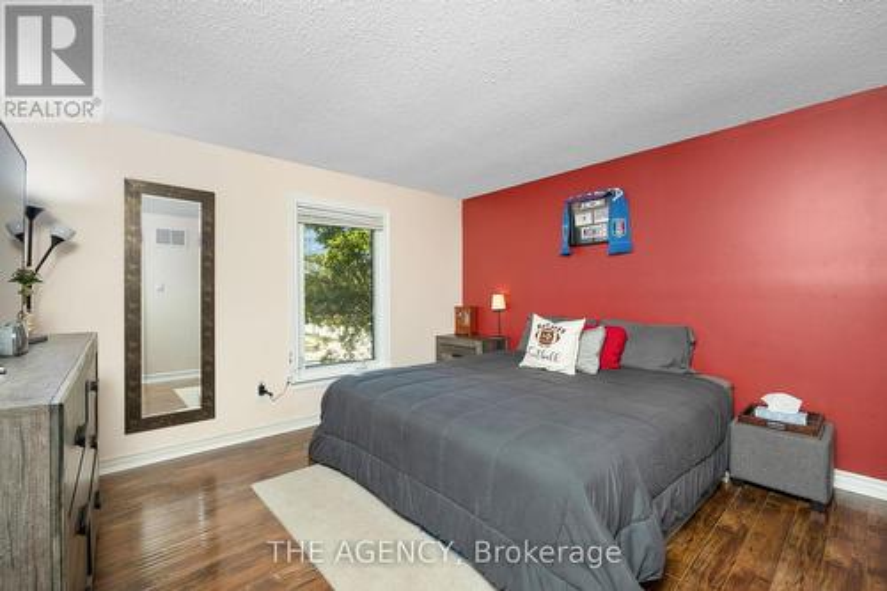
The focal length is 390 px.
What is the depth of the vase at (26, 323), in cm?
191.9
